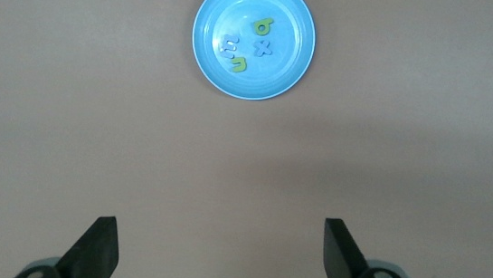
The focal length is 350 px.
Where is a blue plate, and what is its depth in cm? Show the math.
Pixel: (289, 19)
Endpoints: (192, 38), (315, 38)
Size in pixels = 315 - 192 = 123 px
Actual size ≈ 20.1 cm
Distance = focal length × actual size / size in pixels = 350 × 20.1 / 123 = 57.2 cm
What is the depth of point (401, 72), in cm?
60.3
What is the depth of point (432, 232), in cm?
62.9
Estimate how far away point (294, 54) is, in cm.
58.5
